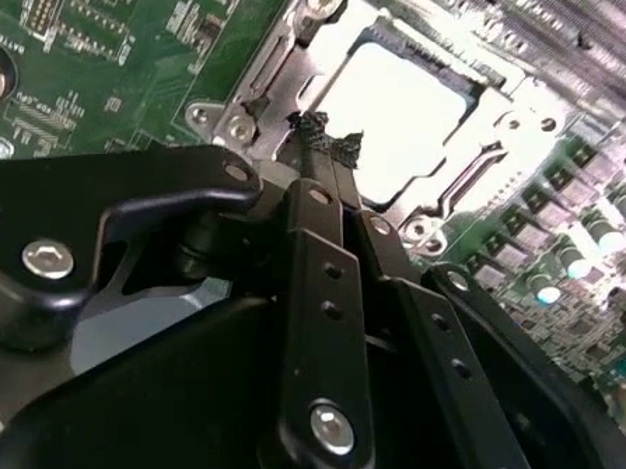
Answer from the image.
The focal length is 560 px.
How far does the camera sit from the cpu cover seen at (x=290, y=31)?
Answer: 6.0 in
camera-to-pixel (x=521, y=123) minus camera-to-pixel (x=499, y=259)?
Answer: -1.2 in
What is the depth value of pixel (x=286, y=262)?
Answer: 3.7 in
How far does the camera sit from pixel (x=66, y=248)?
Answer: 2.9 in
